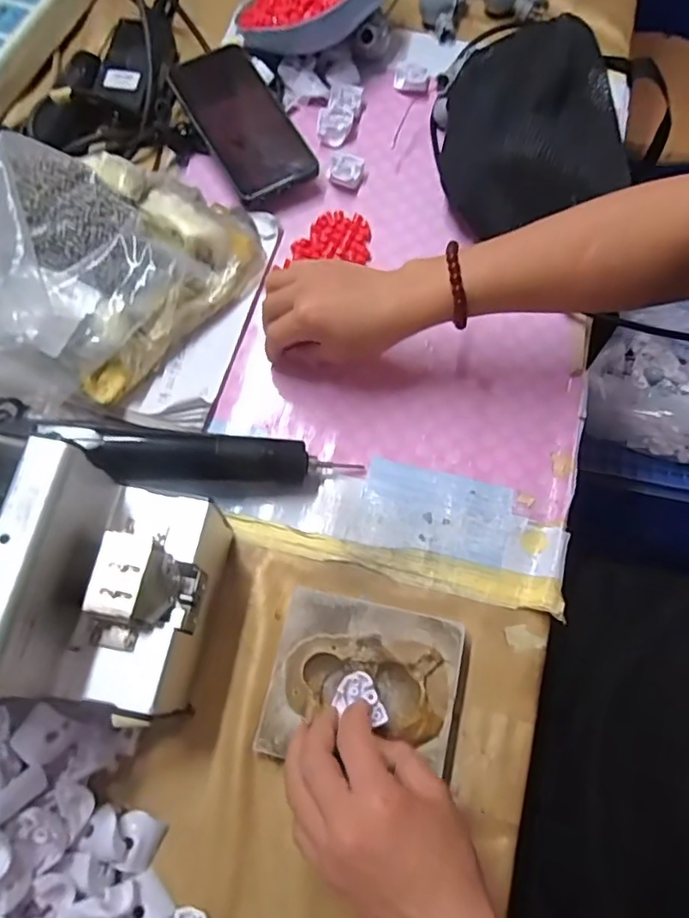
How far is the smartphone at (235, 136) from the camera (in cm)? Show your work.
Edge pixels: (200, 55), (286, 191)
Actual size parallel to the image plane ≈ 14.6 cm
Apparent size = √((286 − 200)² + (191 − 55)²) = 161 px
Focal length ≈ 580 px
Distance = focal length × actual size ÷ apparent size = 580 × 14.6 ÷ 161 = 52.6 cm
